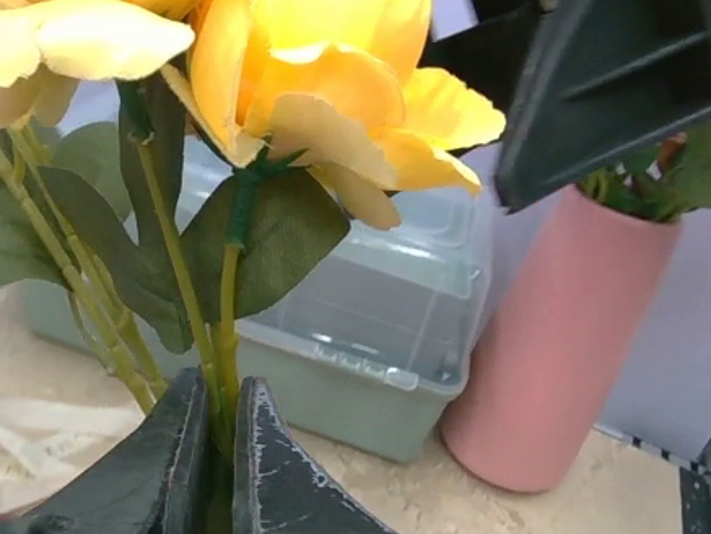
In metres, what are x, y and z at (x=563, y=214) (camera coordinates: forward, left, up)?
(0.565, -0.158, 0.040)

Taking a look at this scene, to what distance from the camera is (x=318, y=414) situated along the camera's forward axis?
628mm

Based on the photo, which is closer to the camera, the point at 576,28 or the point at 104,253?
the point at 104,253

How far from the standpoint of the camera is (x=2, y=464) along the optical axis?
20.56 inches

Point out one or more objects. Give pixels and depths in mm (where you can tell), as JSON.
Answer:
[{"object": "cream ribbon", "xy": [20, 442], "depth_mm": 532}, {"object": "clear greenish box", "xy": [378, 321]}, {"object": "yellow flowers", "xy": [215, 10], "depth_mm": 102}, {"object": "pink vase", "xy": [557, 344], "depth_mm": 587}]

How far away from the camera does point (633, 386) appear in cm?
80.4

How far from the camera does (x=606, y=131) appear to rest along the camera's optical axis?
23.0 centimetres

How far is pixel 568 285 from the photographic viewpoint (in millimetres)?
569

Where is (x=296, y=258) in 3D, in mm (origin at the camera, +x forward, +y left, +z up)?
(132, 11, 2)

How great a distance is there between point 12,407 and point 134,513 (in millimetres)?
572

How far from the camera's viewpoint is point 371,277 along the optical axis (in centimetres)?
55.6

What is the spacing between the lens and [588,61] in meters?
0.223

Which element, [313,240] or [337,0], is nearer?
[337,0]

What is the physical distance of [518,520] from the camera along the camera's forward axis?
2.079ft

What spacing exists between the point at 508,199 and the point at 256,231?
0.107 m

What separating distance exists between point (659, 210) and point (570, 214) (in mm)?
60

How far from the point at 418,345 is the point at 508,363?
0.292ft

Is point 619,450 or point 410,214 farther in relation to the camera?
point 619,450
